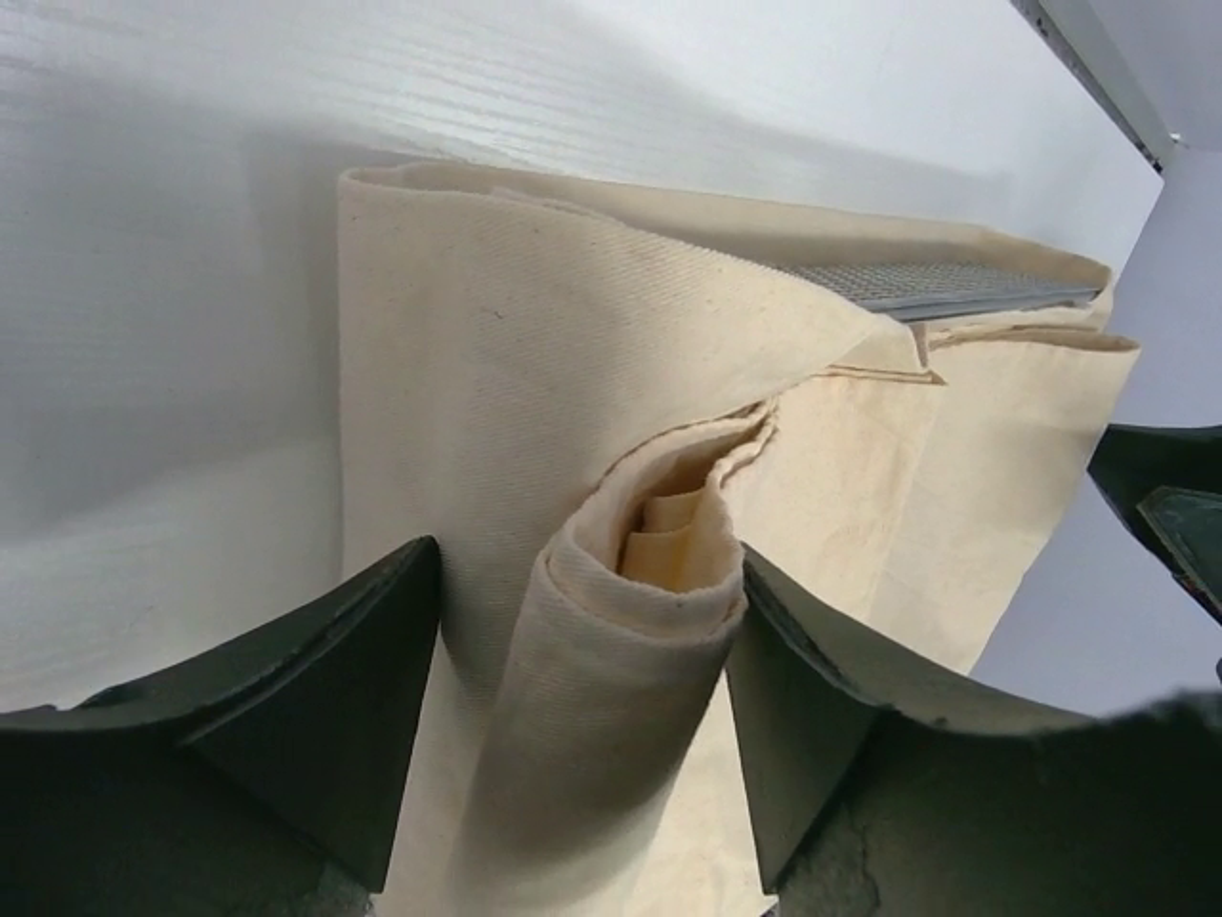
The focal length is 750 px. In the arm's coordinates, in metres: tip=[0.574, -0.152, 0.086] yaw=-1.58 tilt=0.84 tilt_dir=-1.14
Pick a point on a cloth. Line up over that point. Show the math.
Cloth: pixel (587, 396)
Going straight down, the gripper lands at: (409, 439)
Gap right in the picture: about -0.002 m
Gap up in the picture: about 0.037 m
Picture right, in the arm's axes = (cos(yaw), sin(yaw)) = (cos(-1.58), sin(-1.58)) = (-0.009, -1.000)
Picture up, in the arm's axes = (-sin(yaw), cos(yaw)) = (1.000, -0.009)
Move = gap right * picture right + gap up * picture up = -0.002 * (-0.009, -1.000) + 0.037 * (1.000, -0.009) = (0.037, 0.002) m
New position = tip + move = (0.574, -0.152) + (0.037, 0.002) = (0.611, -0.150) m
Distance to move = sqrt(0.037^2 + 0.002^2) = 0.037 m
Already lined up (within 0.02 m)? 0.037 >= 0.02, so no
